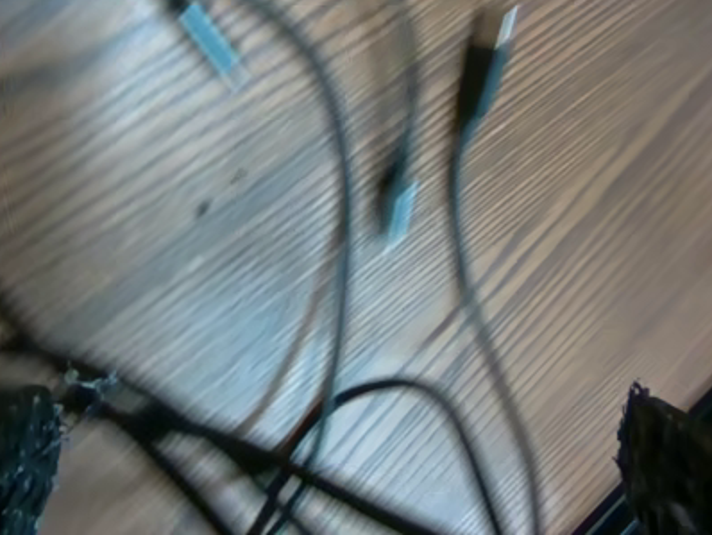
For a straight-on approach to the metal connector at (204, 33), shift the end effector 0.04 m left and 0.04 m up.
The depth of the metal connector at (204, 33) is 0.18 m.
